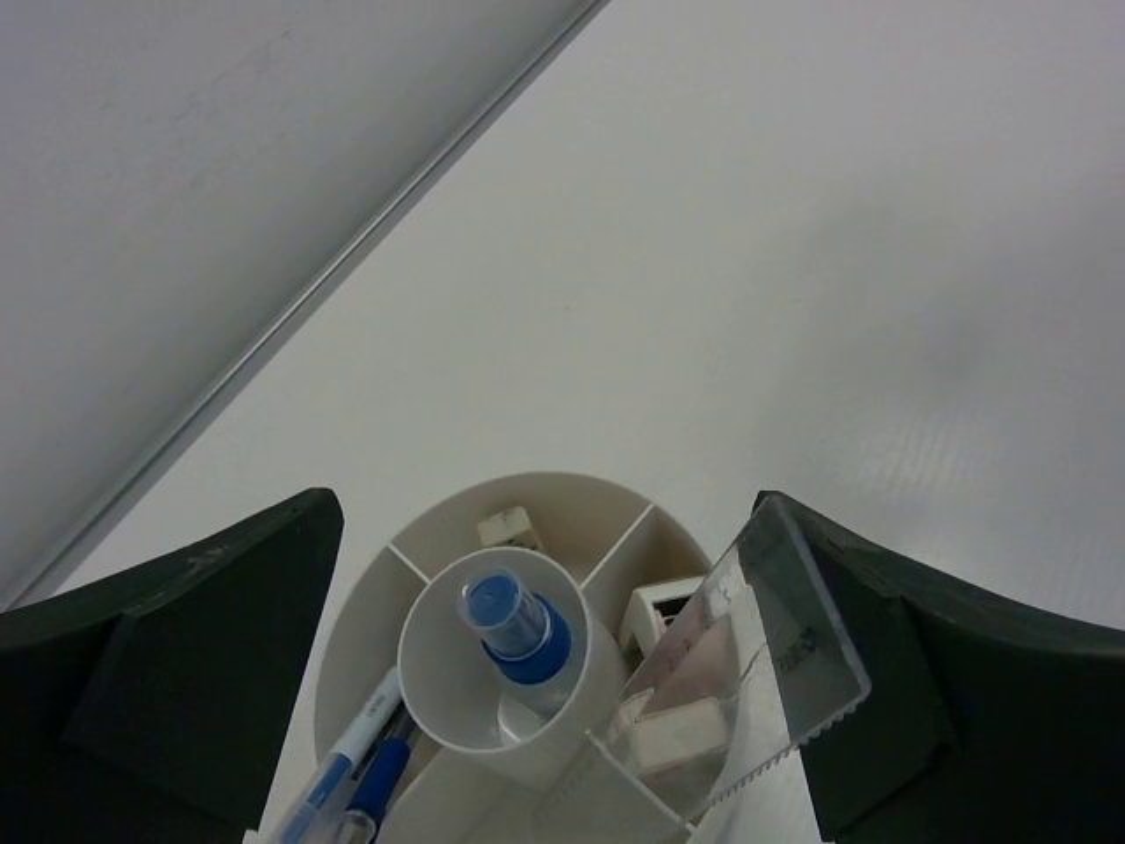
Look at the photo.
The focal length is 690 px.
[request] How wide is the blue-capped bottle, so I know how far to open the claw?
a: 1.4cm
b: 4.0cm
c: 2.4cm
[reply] c: 2.4cm
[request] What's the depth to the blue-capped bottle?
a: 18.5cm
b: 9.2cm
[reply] a: 18.5cm
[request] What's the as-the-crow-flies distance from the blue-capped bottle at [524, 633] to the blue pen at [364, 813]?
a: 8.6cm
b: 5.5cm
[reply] a: 8.6cm
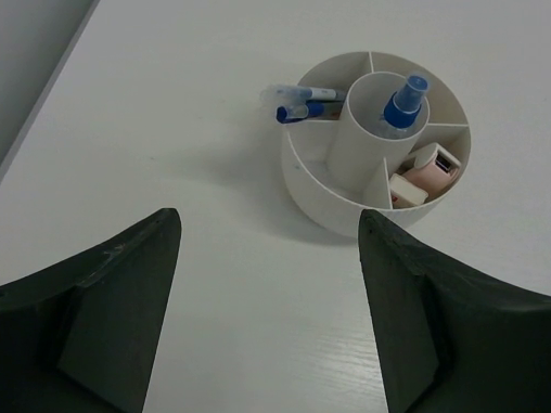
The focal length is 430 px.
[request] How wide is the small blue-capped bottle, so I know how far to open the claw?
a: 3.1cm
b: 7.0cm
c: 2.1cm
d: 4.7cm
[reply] c: 2.1cm
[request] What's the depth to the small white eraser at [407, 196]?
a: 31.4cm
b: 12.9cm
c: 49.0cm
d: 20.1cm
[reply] a: 31.4cm
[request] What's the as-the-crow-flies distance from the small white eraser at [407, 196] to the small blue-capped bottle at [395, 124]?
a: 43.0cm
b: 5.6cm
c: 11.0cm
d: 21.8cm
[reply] b: 5.6cm
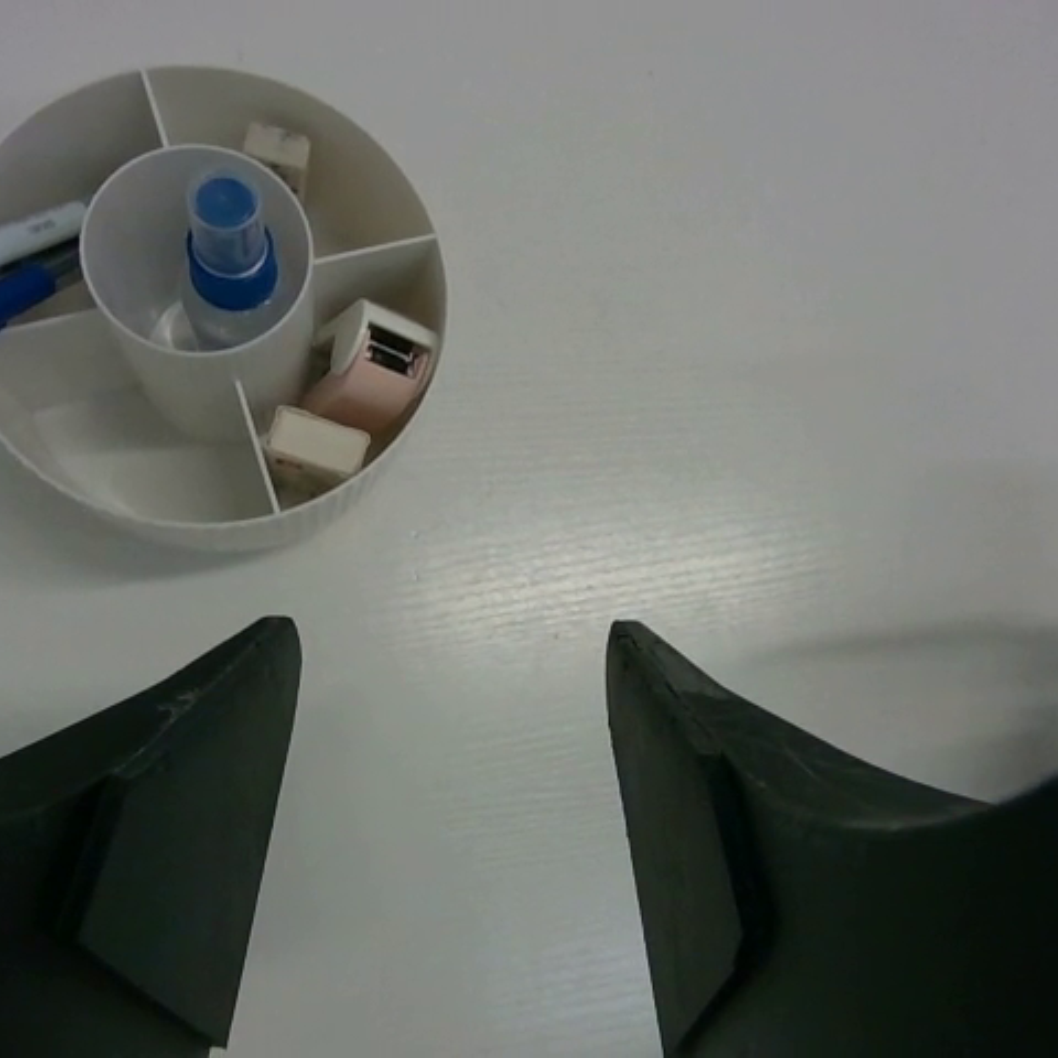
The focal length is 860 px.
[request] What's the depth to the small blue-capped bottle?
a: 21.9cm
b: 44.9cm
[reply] a: 21.9cm
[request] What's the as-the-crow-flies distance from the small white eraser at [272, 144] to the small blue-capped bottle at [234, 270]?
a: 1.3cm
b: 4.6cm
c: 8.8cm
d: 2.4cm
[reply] c: 8.8cm
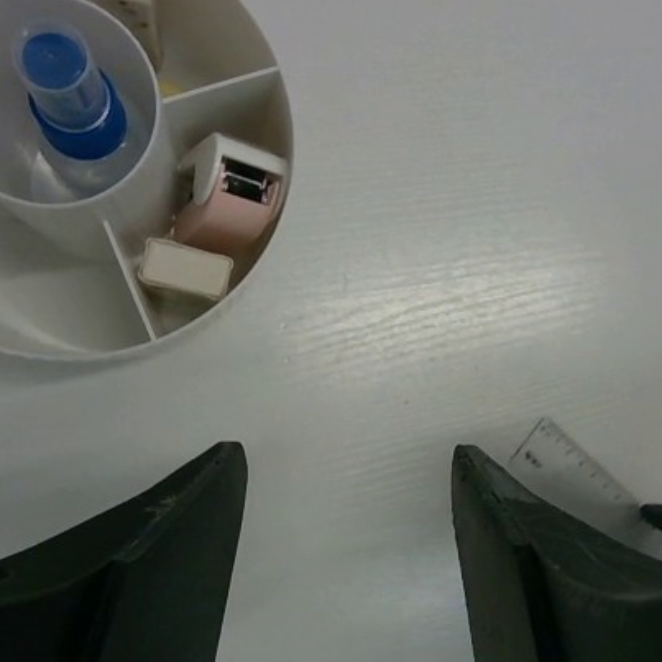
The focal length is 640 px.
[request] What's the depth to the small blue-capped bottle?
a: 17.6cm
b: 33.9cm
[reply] a: 17.6cm
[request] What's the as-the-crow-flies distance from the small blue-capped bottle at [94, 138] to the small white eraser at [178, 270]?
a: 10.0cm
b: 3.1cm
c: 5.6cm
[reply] c: 5.6cm
